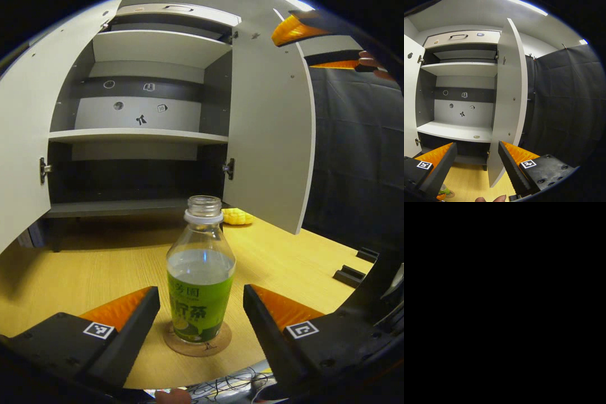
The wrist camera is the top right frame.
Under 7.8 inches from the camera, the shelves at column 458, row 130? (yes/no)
no
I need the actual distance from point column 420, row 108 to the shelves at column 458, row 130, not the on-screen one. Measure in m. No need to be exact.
About 0.31 meters, straight-line.
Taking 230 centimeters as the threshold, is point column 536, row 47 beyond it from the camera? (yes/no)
no
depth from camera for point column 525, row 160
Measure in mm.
Depth: 85 millimeters.
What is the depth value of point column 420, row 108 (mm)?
The camera is 378 millimeters from point column 420, row 108.
